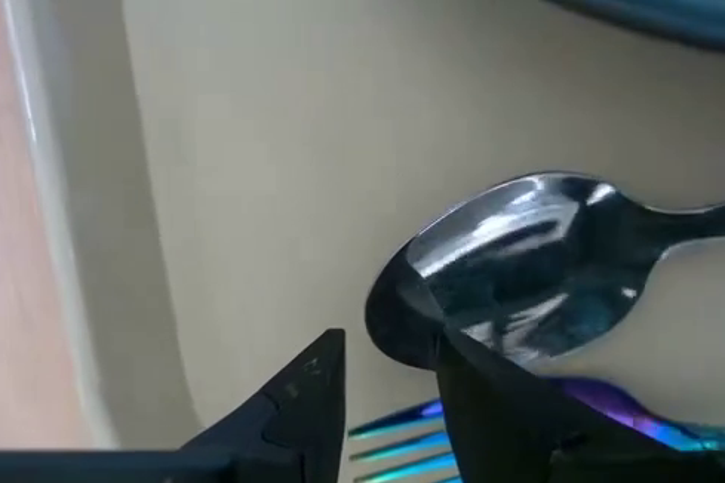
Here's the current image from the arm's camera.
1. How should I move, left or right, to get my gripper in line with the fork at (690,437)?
Right.
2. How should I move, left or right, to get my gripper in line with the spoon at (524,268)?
Right.
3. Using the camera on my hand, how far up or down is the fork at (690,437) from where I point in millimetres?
Down: 16 millimeters.
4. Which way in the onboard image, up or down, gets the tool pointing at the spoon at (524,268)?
Up.
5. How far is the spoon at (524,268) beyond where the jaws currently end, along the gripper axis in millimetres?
9 millimeters.
